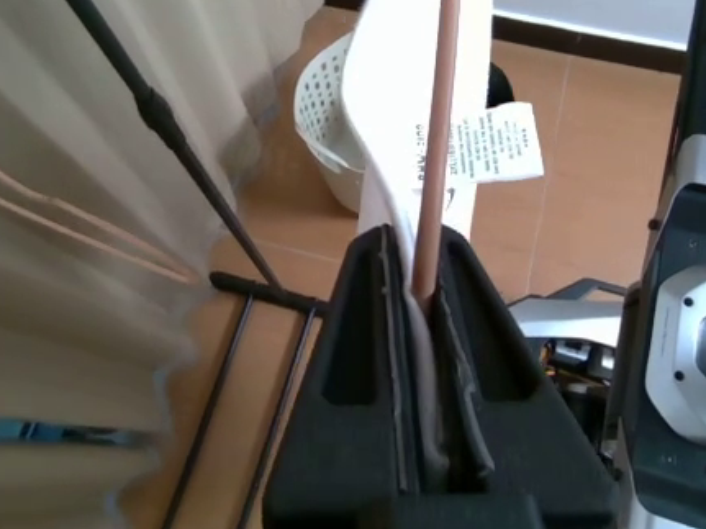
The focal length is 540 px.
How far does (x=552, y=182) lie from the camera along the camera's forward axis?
1.480 meters

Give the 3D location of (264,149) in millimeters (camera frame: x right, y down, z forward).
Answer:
(-264, -344, 1601)

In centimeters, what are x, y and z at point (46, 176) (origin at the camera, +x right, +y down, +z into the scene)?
(-42.7, -12.4, 75.0)

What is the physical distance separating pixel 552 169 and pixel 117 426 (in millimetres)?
1272

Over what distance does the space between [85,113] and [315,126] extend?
0.590m

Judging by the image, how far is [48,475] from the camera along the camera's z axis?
93.6cm

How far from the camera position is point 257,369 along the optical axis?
1.357 meters

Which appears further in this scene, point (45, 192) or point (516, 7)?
point (516, 7)

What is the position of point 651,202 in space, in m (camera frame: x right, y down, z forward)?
(0.816, -0.171, 1.432)

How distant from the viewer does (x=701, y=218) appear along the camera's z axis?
453 mm

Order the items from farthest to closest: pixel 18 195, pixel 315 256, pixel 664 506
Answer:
pixel 315 256 → pixel 18 195 → pixel 664 506

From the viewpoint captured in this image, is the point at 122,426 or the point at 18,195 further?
the point at 122,426

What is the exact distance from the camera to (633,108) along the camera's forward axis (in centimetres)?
154.6

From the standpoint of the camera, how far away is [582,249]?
1.410 meters

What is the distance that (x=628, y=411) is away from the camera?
1.412 feet

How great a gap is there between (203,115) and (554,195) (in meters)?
0.948

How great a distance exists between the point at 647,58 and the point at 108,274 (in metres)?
1.585

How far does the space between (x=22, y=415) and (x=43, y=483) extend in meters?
0.218

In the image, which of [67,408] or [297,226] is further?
[297,226]

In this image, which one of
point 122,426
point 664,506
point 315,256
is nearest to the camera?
point 664,506

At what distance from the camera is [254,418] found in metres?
1.314

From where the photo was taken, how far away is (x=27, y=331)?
82.7 cm

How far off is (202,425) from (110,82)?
0.829 meters
